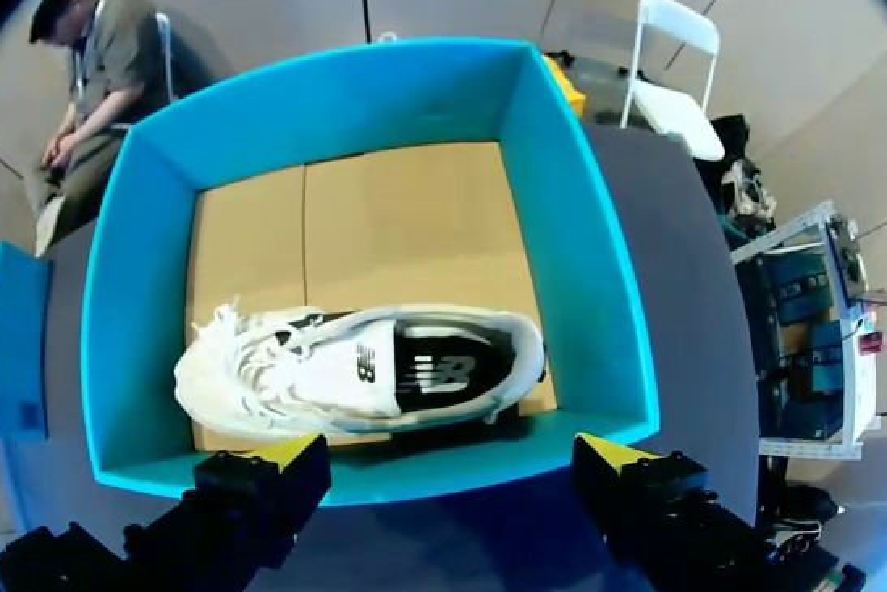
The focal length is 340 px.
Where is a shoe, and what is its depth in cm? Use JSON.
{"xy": [393, 369], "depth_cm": 17.7}
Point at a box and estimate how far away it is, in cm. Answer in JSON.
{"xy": [336, 104], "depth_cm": 24.6}
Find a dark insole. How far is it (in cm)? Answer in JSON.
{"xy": [440, 371], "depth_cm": 24.4}
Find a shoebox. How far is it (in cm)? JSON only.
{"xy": [393, 143], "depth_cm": 31.6}
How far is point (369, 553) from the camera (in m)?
0.249
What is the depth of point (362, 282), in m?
0.297
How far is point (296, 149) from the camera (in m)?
0.288
